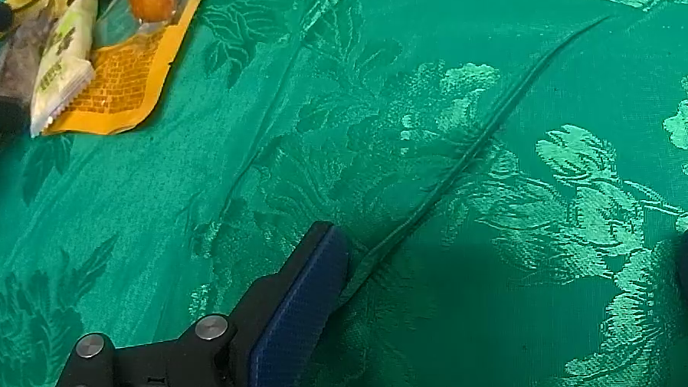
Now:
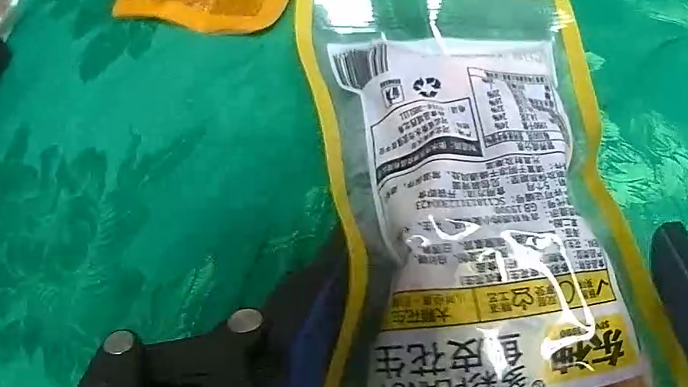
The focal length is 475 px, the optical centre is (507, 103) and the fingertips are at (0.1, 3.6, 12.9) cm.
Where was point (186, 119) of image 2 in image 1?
[100, 227]
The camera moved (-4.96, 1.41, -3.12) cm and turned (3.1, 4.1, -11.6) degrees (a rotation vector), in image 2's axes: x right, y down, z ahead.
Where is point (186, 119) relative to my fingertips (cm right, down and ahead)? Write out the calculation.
Match in image 1: (100, 227)
Lens distortion: too large to triangulate
Depth ≈ 13.5 cm
Right of the camera ≈ -11.0 cm
Down from the camera ≈ 0.5 cm
Offset = (right, down, depth) - fingertips = (-11.0, 0.5, 13.5) - (0.1, 3.6, 12.9) = (-11.1, -3.1, 0.6) cm
Between the fingers? no
